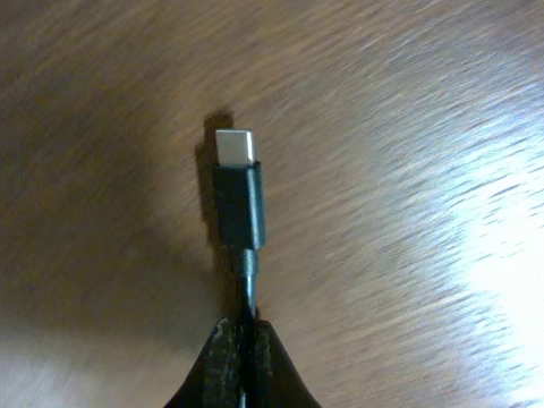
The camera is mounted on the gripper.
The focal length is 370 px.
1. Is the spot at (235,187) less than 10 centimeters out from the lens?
Yes
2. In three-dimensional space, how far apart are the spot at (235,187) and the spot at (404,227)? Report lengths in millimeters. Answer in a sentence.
The direct distance between the spot at (235,187) and the spot at (404,227) works out to 42 millimeters.
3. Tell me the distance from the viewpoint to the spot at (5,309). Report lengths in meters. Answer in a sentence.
In this image, the depth of the spot at (5,309) is roughly 0.096 meters.
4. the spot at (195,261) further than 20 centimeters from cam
No
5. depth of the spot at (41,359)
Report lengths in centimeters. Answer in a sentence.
The spot at (41,359) is at a depth of 10.3 centimeters.
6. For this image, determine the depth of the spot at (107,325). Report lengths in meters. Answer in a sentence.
Looking through the camera, the spot at (107,325) is about 0.099 meters away.
